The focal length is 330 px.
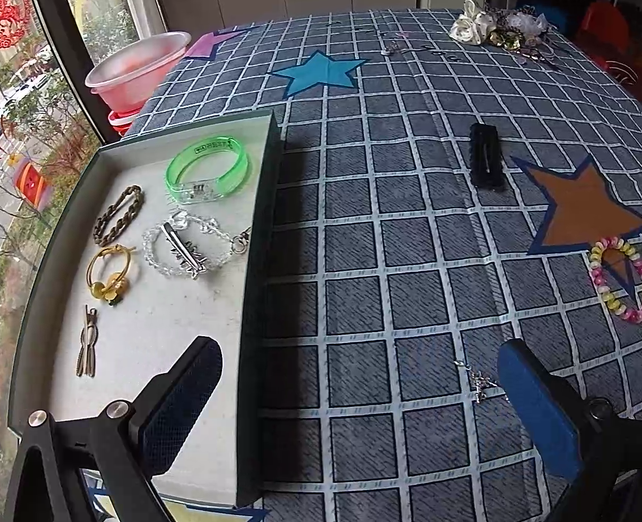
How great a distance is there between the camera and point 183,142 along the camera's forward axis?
0.289 metres

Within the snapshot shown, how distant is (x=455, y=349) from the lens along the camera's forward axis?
0.573 ft

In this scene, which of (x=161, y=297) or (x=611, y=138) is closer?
(x=161, y=297)

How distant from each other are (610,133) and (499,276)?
0.277 m

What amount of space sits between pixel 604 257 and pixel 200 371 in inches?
10.61

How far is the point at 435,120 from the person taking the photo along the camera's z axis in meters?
0.283

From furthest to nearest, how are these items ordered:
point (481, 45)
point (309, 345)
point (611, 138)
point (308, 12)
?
point (308, 12), point (481, 45), point (611, 138), point (309, 345)

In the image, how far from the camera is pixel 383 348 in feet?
0.596

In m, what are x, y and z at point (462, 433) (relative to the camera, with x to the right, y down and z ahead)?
(0.073, 0.095, 0.149)

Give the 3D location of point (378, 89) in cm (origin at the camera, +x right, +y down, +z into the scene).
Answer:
(6.0, -18.8, 32.4)

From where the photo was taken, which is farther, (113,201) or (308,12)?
(308,12)

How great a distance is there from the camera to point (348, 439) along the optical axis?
15.8cm

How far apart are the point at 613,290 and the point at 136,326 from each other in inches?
13.58

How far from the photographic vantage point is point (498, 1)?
3.037 feet

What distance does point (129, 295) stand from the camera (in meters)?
0.220

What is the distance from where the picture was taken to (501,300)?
0.183 metres

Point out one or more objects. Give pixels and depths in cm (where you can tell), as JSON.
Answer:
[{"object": "pink bowl", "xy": [138, 66]}, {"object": "red bucket", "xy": [120, 121], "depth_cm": 88.9}]

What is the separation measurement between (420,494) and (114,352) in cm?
21.5
